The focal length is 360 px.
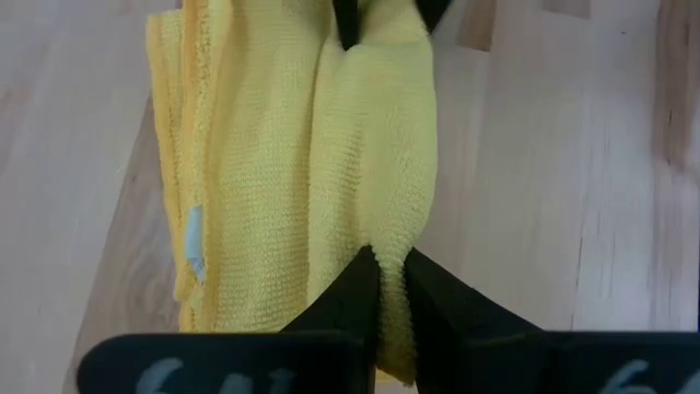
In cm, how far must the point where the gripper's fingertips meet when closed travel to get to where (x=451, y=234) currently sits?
4.5

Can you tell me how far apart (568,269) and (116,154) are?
187 millimetres

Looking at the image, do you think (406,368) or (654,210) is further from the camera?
(654,210)

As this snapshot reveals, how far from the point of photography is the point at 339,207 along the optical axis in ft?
0.39

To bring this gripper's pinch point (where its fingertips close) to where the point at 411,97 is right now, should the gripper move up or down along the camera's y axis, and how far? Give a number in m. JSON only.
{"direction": "up", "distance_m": 0.055}

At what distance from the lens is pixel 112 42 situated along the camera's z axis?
0.476ft

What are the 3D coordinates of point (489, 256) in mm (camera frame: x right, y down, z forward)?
(55, 23, 142)

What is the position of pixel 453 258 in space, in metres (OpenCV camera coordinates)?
(0.040, 0.023, 0.141)

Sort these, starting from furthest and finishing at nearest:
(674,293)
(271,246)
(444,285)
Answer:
(674,293) > (271,246) > (444,285)

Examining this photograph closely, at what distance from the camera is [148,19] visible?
144mm

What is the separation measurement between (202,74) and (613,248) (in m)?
0.18

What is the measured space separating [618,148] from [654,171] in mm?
19

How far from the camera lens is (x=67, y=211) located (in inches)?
5.24

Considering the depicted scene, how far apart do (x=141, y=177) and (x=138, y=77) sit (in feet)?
0.14

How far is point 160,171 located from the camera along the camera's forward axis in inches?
5.44

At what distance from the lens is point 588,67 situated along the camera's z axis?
0.524 feet

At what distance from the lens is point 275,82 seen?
0.462 ft

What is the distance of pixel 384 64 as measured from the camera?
129mm

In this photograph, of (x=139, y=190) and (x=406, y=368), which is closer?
(x=406, y=368)

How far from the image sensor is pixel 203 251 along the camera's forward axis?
12.5 cm

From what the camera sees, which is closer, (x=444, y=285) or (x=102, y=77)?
(x=444, y=285)

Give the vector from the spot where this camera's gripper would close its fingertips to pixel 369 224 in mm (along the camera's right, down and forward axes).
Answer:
(-5, -12, 0)

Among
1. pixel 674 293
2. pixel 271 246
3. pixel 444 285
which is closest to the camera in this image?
pixel 444 285

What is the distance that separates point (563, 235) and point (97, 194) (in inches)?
7.36

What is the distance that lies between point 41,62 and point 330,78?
0.386ft

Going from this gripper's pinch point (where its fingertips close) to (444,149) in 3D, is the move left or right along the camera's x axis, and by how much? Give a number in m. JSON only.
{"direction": "right", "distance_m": 0.028}

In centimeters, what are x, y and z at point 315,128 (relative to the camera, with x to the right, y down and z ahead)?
(-1.4, -2.7, 13.4)
